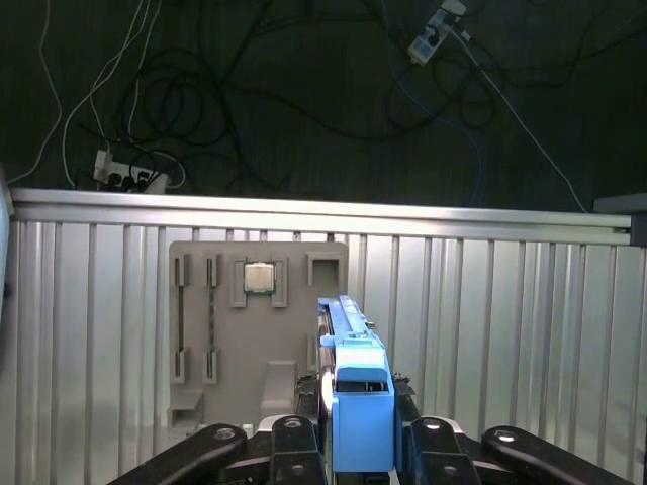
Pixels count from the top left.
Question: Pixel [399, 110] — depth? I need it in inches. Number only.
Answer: 51.7

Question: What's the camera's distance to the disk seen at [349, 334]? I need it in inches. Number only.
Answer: 6.5

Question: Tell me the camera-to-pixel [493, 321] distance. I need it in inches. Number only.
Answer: 19.6

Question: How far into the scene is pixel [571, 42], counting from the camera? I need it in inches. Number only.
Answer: 52.5

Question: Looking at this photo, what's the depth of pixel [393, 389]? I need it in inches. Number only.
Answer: 5.6

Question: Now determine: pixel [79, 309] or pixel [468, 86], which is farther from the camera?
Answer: pixel [468, 86]

